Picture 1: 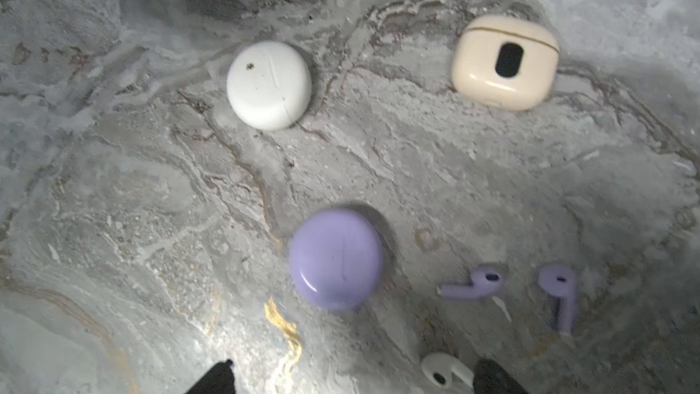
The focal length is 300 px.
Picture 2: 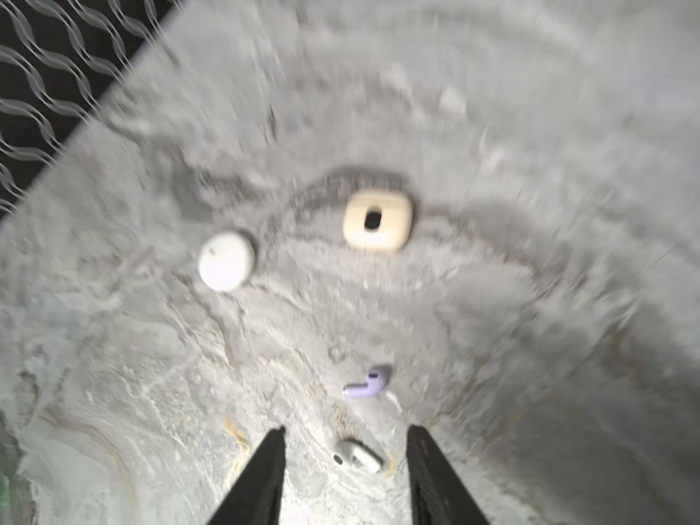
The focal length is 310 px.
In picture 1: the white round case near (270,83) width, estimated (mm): 49
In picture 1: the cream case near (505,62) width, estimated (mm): 52
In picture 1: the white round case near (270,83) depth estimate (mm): 166
